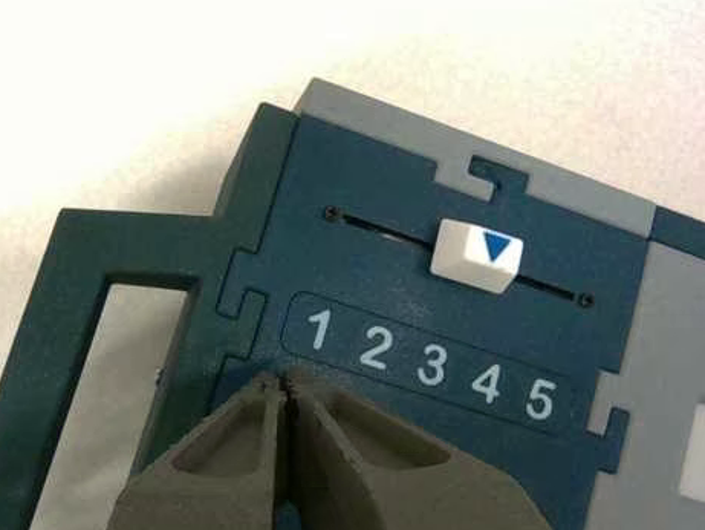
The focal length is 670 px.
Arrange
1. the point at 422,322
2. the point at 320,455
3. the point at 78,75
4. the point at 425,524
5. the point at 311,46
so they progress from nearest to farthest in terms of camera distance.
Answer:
the point at 425,524, the point at 320,455, the point at 422,322, the point at 78,75, the point at 311,46

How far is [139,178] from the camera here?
0.24 meters

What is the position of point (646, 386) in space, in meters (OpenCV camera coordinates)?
(0.074, 0.032, 0.185)

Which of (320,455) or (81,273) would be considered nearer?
(320,455)

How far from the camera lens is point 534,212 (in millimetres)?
180

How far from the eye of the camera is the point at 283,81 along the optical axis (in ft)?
0.84

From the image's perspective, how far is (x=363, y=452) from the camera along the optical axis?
0.323ft

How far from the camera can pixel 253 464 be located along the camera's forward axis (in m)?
0.09

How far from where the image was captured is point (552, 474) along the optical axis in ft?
0.57

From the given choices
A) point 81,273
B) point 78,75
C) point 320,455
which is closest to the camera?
point 320,455

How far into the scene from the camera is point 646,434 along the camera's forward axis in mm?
183

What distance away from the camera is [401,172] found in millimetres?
170

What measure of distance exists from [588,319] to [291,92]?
0.453ft

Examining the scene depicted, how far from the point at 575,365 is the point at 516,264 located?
37 millimetres

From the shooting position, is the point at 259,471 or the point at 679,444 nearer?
the point at 259,471

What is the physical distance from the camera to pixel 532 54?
290 millimetres

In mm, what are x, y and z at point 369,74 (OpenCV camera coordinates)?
(6, -75, 267)

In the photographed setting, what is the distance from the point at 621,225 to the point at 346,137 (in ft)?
0.25

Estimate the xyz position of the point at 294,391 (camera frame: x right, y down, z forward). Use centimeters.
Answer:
(-1.1, 2.3, 12.3)

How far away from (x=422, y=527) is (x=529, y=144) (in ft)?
0.76

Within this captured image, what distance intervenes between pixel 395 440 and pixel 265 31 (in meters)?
0.20

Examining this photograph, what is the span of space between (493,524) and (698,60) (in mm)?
294

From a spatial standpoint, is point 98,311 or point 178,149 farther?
point 178,149
